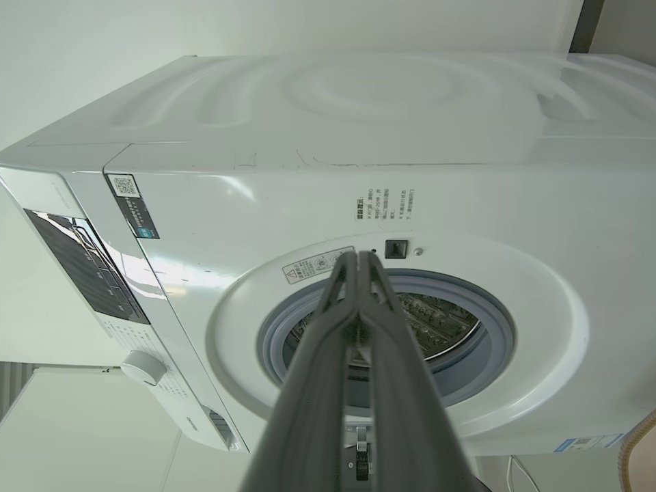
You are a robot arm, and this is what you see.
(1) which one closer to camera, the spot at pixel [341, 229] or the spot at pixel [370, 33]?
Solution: Looking at the spot at pixel [341, 229] and the spot at pixel [370, 33], the camera sits closer to the spot at pixel [341, 229].
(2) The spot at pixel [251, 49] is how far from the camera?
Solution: From the lens, the spot at pixel [251, 49] is about 739 millimeters away.
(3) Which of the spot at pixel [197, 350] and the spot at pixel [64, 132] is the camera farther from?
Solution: Checking the spot at pixel [197, 350] against the spot at pixel [64, 132], the farther from the camera turns out to be the spot at pixel [197, 350].
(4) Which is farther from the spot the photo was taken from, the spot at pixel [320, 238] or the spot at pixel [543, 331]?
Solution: Out of the spot at pixel [320, 238] and the spot at pixel [543, 331], the one further from the camera is the spot at pixel [543, 331].
